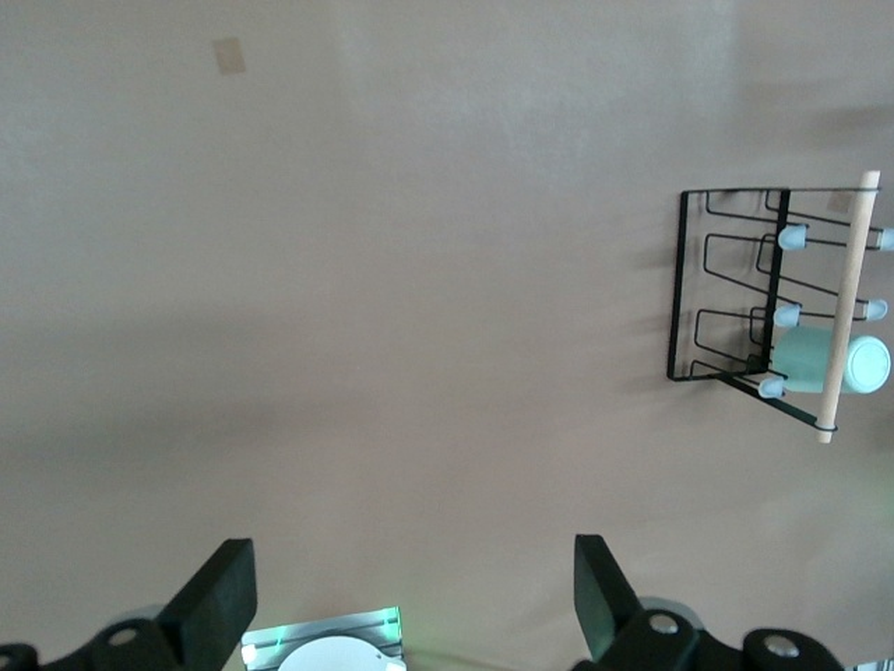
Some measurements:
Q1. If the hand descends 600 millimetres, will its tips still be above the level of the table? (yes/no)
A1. No

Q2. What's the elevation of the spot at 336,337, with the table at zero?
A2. 0 millimetres

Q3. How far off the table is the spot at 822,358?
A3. 148 millimetres

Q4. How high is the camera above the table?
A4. 576 millimetres

